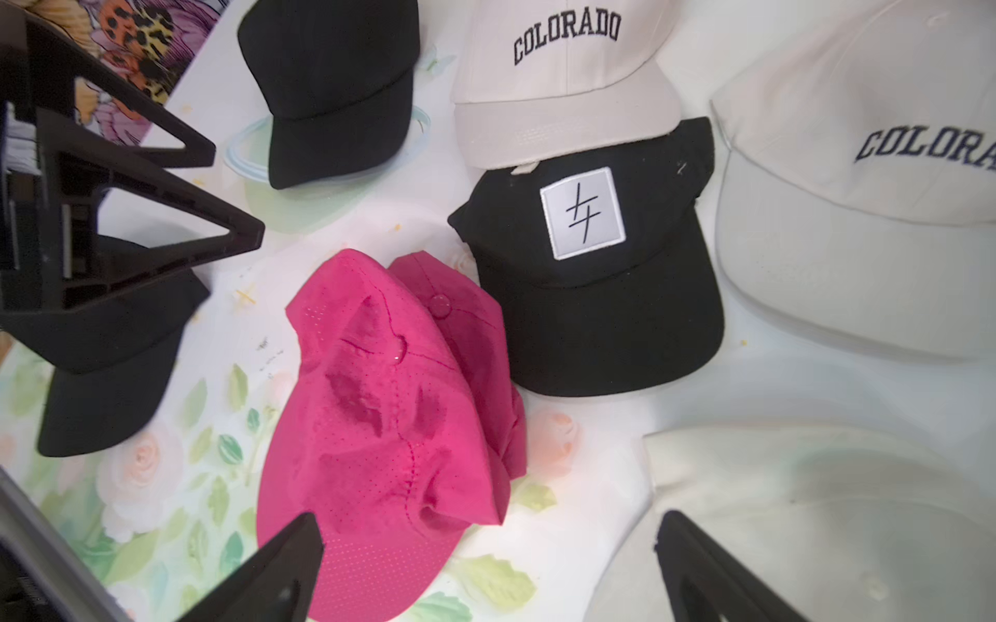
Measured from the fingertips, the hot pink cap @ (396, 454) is 4.0 in away.
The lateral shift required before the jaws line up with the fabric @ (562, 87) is 2.3 in to the right.
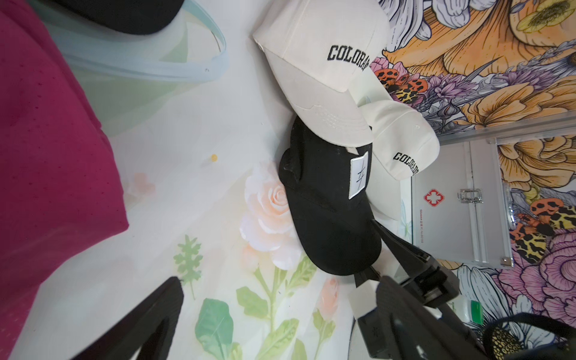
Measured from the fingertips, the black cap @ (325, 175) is 5.8 in away.
